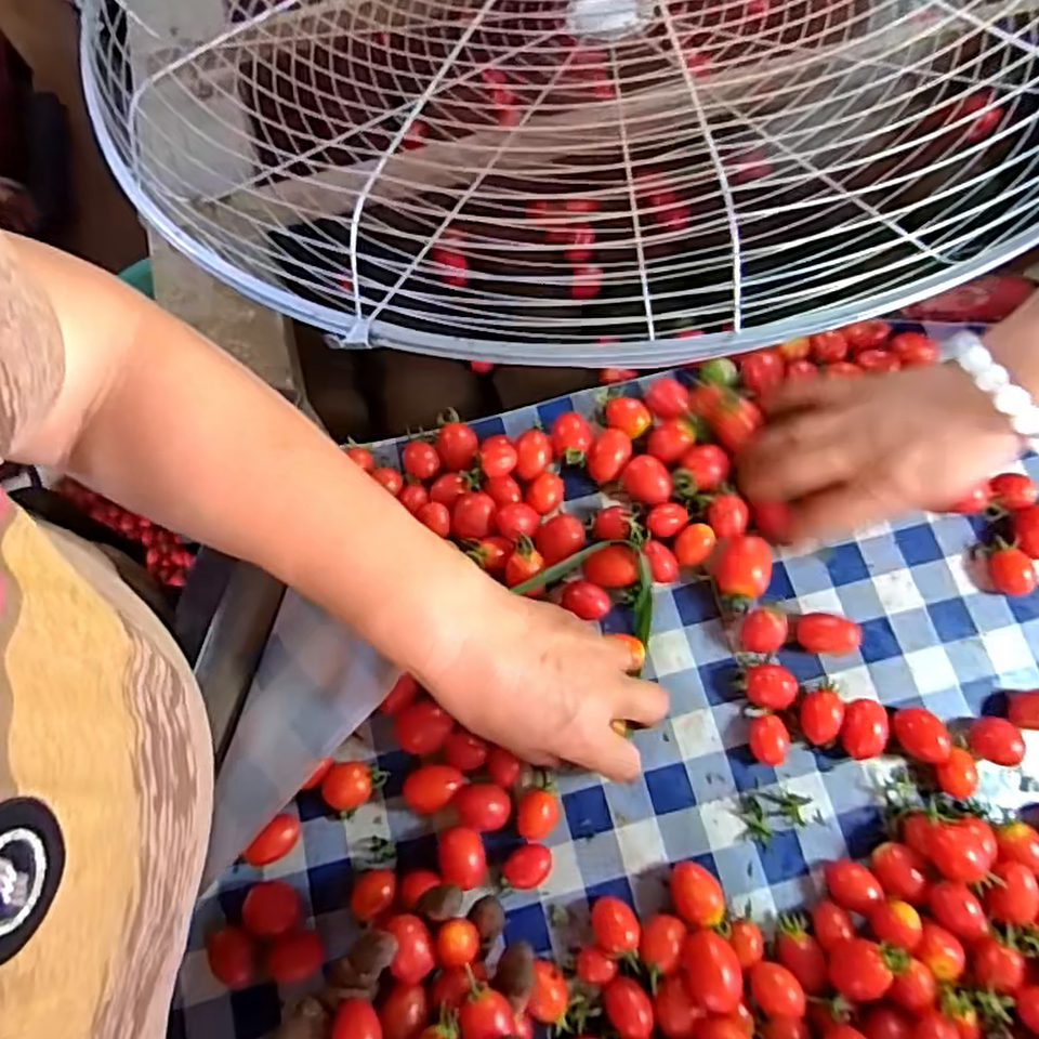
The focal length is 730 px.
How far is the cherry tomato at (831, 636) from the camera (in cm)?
43.2
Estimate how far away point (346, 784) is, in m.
0.40
